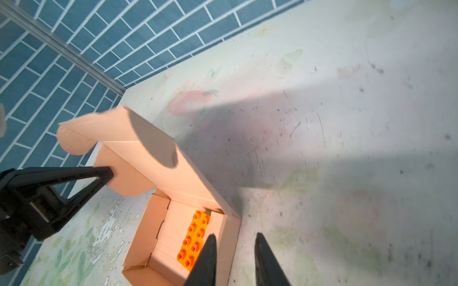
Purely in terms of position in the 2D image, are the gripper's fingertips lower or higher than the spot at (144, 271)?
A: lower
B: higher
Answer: B
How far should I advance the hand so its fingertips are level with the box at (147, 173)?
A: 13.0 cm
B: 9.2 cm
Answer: A
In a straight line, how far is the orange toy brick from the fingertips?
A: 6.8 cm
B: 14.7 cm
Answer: B
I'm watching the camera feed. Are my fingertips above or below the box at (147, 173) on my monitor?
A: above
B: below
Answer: B
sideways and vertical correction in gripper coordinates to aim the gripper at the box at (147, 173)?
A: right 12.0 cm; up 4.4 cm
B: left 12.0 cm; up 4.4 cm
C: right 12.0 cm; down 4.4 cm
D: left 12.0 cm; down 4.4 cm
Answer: D
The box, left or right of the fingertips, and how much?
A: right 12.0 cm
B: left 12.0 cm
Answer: B
